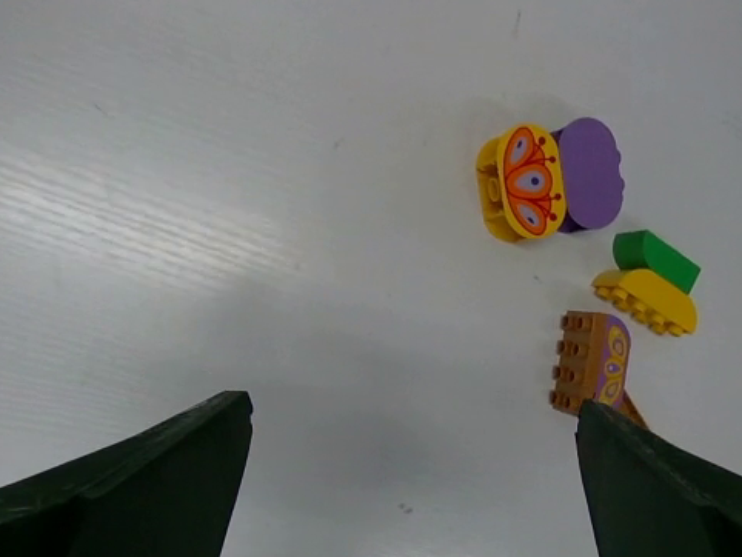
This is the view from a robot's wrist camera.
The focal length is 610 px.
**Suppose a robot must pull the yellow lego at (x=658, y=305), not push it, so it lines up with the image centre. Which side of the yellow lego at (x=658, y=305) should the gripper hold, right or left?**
left

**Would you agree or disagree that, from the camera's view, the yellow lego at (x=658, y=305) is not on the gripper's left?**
agree

